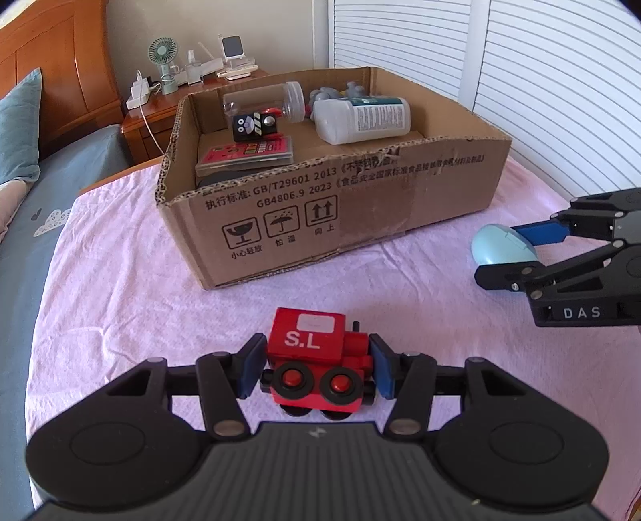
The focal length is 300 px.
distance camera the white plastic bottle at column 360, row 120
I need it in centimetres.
24.9 cm
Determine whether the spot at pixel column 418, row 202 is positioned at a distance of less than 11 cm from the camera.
no
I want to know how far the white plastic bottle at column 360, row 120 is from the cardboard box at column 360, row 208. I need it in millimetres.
119 mm
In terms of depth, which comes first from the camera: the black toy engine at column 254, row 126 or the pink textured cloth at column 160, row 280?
the pink textured cloth
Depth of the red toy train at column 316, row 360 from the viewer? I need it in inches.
4.9 in
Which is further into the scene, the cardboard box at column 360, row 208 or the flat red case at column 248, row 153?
the flat red case
